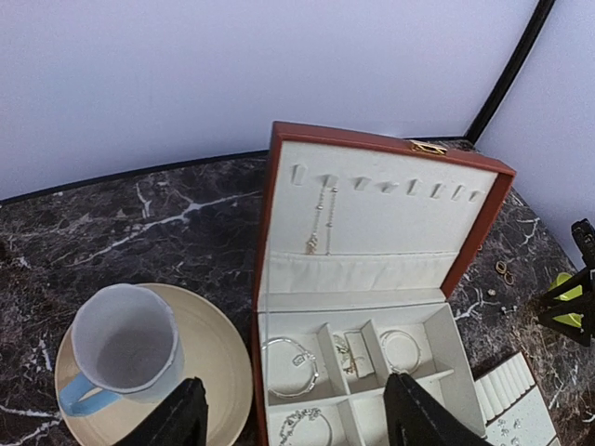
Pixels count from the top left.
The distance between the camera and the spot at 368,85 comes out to 54cm.
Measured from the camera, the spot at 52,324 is 28cm away.
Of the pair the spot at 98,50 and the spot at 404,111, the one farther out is the spot at 404,111.
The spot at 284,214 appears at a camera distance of 26cm.
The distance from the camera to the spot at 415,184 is 25cm.
